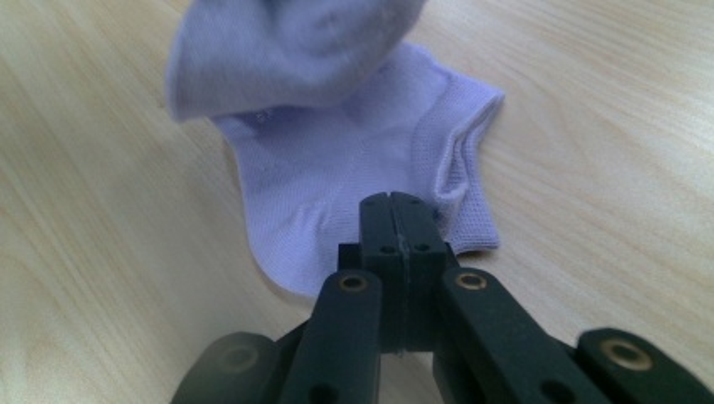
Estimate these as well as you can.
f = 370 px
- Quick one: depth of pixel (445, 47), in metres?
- 0.158 metres
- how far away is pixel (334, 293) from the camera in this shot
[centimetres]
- 5.7 centimetres
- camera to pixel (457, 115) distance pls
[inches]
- 4.9 inches
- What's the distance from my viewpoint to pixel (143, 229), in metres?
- 0.128 metres
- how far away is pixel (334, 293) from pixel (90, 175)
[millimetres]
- 135 millimetres
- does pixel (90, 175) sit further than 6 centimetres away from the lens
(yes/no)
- yes
